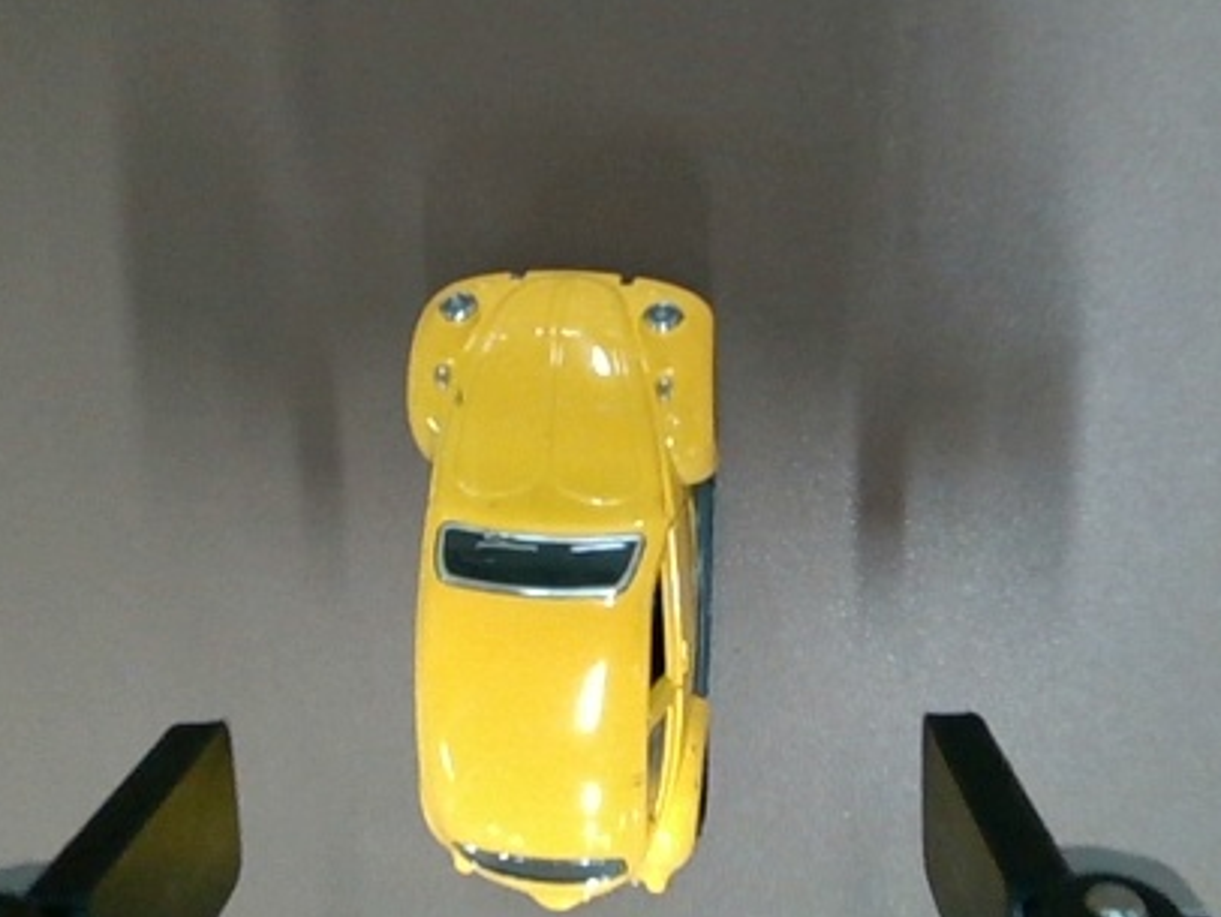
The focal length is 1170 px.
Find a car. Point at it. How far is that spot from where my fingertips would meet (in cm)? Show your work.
Where the fingertips would meet: pixel (583, 732), depth ≈ 16.4 cm
Car: pixel (557, 578), depth ≈ 14.2 cm
Ahead = object depth − fingertip depth = 14.2 − 16.4 = -2.2 cm
Right of the fingertips ≈ -0.2 cm
Down from the fingertips ≈ -2.7 cm
Total distance = √(ahead² + right² + down²) = √((-2.2)² + (-0.2)² + (-2.7)²) = 3.5 cm
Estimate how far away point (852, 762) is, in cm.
19.0
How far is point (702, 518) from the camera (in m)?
0.179
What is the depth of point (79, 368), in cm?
19.5
